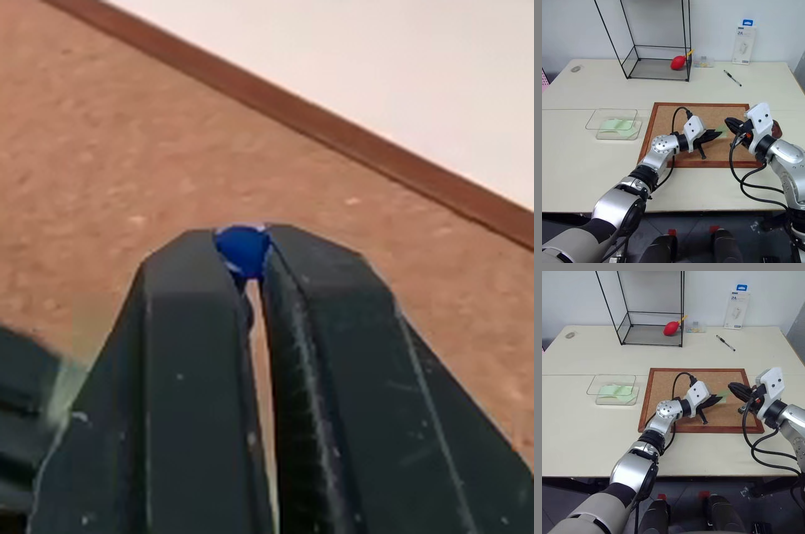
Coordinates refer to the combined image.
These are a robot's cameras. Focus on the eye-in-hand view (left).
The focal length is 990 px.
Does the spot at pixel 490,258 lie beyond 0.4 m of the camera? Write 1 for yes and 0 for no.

0

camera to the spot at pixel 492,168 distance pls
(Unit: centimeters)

About 37.6 cm.

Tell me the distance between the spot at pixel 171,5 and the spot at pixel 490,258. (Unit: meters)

They're about 0.191 m apart.

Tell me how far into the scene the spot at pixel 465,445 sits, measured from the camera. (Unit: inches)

Roughly 2.7 in.

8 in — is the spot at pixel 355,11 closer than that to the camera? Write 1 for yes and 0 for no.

0

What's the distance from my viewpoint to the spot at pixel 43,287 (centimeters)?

The depth is 27.4 cm.

